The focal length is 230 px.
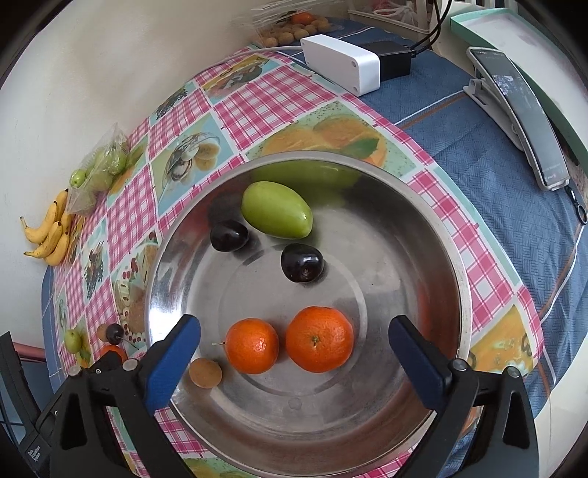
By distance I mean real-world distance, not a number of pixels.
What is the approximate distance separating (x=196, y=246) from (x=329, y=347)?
135 millimetres

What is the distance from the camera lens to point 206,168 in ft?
0.717

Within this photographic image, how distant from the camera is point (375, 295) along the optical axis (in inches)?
5.46

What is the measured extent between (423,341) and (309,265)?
8.0 centimetres

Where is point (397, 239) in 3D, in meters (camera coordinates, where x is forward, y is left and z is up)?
(0.136, -0.068, 0.008)

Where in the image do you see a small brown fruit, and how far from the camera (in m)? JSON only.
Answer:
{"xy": [205, 373], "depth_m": 0.143}

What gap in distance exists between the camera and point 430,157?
0.486ft

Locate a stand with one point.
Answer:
(494, 110)

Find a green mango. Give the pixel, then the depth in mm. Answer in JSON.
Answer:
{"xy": [276, 209], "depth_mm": 143}

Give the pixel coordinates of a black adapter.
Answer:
[389, 59]

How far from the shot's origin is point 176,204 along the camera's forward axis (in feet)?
0.713

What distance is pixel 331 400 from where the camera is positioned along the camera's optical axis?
0.129 m

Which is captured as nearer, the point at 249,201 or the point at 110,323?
the point at 249,201

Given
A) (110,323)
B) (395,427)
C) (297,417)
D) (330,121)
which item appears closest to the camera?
(395,427)

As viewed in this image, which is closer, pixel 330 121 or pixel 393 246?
pixel 393 246

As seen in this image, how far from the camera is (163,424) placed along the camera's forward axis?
157mm

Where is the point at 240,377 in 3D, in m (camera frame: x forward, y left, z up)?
(0.151, 0.040, -0.096)

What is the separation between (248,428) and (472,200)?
9.70 inches

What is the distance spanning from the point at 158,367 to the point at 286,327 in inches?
3.93

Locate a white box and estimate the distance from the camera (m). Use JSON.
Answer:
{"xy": [339, 64], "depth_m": 0.168}

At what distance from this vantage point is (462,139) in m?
0.142

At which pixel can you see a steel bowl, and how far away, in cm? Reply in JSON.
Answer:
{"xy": [434, 235], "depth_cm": 10.8}

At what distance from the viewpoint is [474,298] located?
0.376 feet
